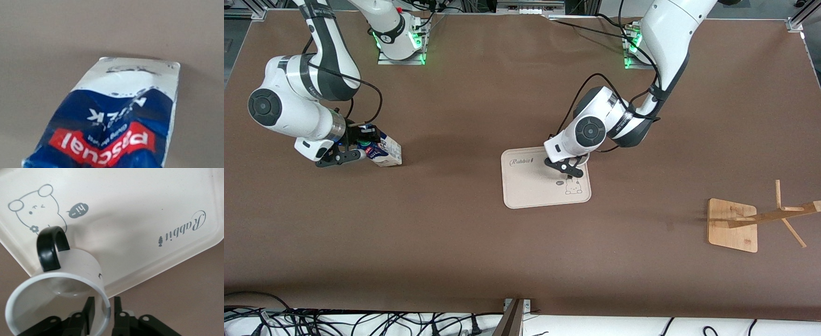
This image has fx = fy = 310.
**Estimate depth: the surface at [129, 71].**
0.199 metres

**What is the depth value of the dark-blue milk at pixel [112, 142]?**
0.136 metres

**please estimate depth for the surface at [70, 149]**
0.129 metres

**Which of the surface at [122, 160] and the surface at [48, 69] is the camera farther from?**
The surface at [48, 69]

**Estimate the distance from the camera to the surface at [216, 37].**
0.282 metres

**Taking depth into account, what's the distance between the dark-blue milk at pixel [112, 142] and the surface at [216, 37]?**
0.188 metres

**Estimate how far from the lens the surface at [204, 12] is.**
0.276 metres

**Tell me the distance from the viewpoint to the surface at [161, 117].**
0.151 metres

